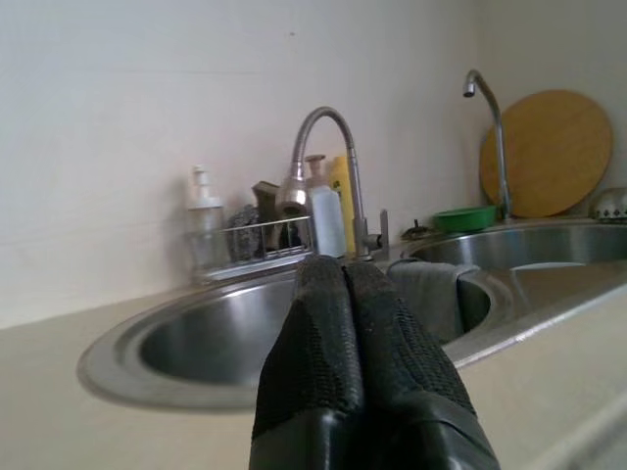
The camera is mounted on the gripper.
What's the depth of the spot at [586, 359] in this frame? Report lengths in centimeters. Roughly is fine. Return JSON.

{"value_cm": 24}

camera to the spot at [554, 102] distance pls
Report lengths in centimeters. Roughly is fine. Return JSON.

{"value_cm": 88}

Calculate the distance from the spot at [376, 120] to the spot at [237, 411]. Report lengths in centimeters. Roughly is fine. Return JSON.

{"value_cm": 72}

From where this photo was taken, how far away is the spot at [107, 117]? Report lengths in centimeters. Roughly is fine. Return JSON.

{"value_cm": 58}

